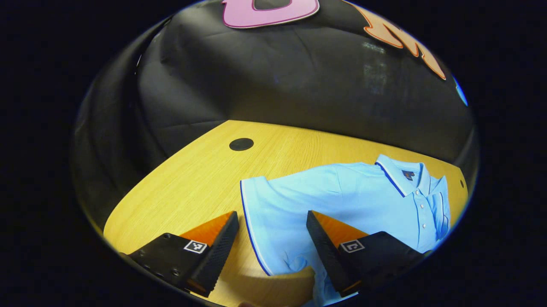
Under 70 centimetres from the camera, the spot at pixel column 203, row 127? Yep.
Please verify whether the lens is less than 40 centimetres from the spot at pixel column 178, row 191. Yep.
Is the spot at pixel column 379, row 164 more than 30 centimetres from where the picture was taken? Nope.
How far is it from the spot at pixel column 274, row 62 over to the spot at pixel column 354, row 208? No need to be exact. Don't use digits. Thirty-three centimetres.
Depth estimate for the spot at pixel column 274, row 62, please. No need to be exact. Don't use digits. Twenty-three centimetres.
Not the pixel distance, the real one: how far is the spot at pixel column 178, row 191 from the spot at pixel column 379, row 164? No need to be exact. Don't use digits. Thirty-four centimetres.
What's nearer the camera in this picture, the spot at pixel column 307, row 100 or the spot at pixel column 354, row 208? The spot at pixel column 354, row 208.
How much distance separates the camera from the spot at pixel column 198, row 171? No need to be exact. Don't use digits. Twenty centimetres.
